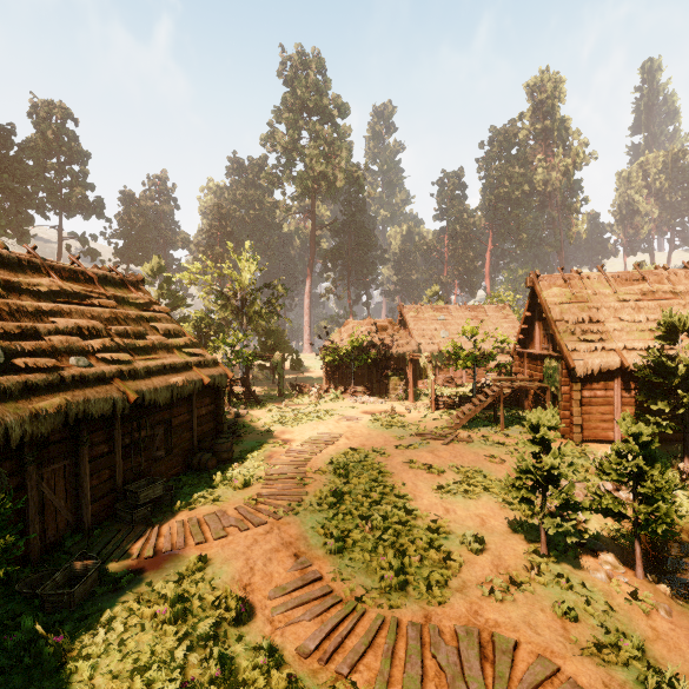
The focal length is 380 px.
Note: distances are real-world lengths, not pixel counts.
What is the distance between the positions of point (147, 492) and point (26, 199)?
176 ft

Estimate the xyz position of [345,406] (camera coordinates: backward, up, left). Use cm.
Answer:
(-2575, -429, -7)

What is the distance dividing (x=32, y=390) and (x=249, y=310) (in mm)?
28309

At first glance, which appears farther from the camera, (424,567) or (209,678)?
(424,567)

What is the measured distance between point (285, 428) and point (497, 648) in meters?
14.5

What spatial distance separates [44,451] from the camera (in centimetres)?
865

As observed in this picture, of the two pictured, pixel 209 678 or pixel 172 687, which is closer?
pixel 172 687

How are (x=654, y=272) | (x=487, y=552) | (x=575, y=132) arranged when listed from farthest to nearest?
(x=575, y=132) > (x=654, y=272) > (x=487, y=552)

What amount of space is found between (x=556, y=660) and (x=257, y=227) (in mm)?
74371

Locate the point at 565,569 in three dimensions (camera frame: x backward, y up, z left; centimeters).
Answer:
(-882, -528, -519)

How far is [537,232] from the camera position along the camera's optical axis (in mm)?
76527

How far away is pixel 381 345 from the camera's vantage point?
102 feet

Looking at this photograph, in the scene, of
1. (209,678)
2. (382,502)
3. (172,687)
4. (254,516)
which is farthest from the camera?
(382,502)

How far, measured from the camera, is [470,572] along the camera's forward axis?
28.5 ft

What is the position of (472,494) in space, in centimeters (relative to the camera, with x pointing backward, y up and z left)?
(-1236, -492, -421)

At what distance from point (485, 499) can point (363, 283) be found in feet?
202

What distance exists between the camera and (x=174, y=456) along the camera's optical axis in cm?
1354

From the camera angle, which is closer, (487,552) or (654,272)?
(487,552)

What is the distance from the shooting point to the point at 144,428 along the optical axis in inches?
473

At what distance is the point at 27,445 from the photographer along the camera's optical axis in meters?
8.19

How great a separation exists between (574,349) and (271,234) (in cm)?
6749

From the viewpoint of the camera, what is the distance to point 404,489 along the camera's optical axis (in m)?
12.6

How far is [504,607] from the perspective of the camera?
301 inches
